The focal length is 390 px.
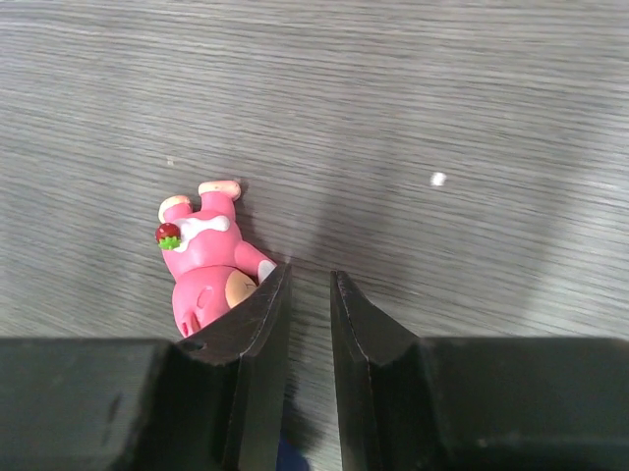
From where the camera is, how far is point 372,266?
0.147m

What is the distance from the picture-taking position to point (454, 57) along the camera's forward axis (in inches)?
5.15

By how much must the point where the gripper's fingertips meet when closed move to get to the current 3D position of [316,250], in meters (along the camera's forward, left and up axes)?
(0.004, -0.003, 0.012)

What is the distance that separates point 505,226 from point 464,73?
5.4cm

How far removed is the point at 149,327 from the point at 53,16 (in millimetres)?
156

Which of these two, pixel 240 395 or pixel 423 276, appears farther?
pixel 423 276

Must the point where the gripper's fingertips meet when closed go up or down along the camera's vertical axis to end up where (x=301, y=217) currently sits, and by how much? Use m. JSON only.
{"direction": "up", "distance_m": 0.025}

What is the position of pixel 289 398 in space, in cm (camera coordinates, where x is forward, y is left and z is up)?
(16.3, 1.1, -7.0)

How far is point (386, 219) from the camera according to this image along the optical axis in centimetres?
14.3

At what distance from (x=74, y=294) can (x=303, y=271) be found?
4.99 inches

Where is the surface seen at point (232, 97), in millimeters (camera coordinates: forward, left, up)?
(158, 34, 57)

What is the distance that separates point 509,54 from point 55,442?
5.84 inches

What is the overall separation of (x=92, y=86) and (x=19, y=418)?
0.622 feet

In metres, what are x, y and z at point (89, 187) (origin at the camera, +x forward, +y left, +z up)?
(0.186, 0.110, 0.023)

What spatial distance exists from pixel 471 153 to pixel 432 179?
0.015 m

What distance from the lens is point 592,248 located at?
0.124m

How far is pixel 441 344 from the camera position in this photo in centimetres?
3.4

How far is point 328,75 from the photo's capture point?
0.145m

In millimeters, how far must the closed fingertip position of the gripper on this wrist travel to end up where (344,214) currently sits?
29

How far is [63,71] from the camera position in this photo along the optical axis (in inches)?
7.23

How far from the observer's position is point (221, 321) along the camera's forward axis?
93 mm

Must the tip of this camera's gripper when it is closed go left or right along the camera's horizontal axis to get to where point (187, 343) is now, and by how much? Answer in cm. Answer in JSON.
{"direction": "left", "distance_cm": 2.3}

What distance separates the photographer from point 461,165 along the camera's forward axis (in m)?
0.134

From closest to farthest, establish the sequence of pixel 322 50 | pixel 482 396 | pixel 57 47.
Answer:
pixel 482 396 → pixel 322 50 → pixel 57 47

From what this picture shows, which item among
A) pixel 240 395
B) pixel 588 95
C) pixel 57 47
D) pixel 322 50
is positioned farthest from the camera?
pixel 57 47

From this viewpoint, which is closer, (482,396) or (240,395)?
(482,396)

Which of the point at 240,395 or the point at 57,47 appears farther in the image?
the point at 57,47
